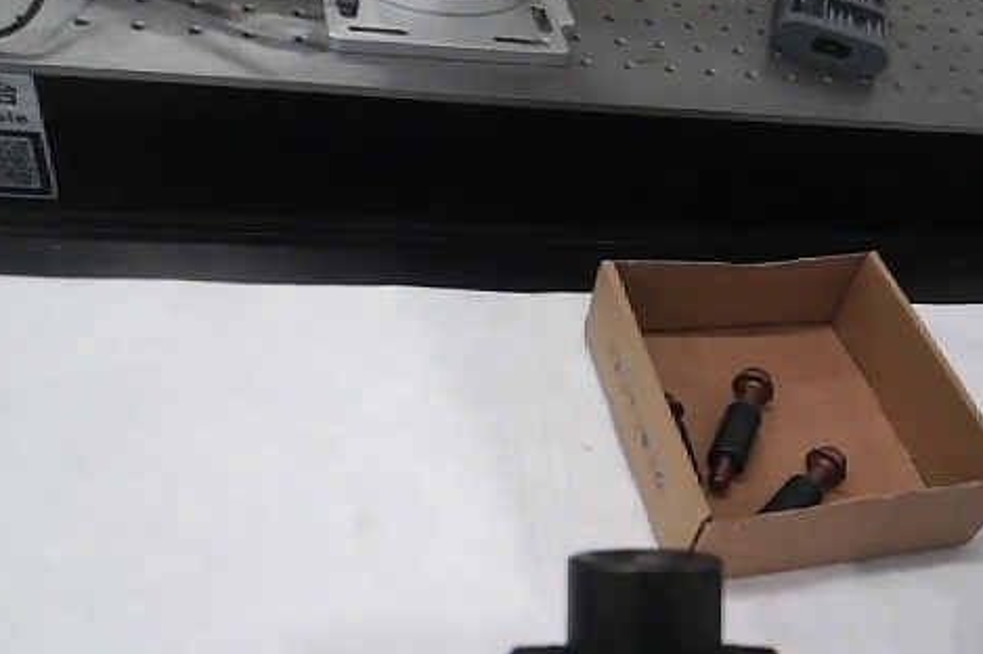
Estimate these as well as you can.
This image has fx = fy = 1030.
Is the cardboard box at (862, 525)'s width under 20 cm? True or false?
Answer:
True
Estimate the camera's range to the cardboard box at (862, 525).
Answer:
Approximately 42.9 cm
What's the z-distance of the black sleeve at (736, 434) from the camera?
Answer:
Approximately 46.5 cm
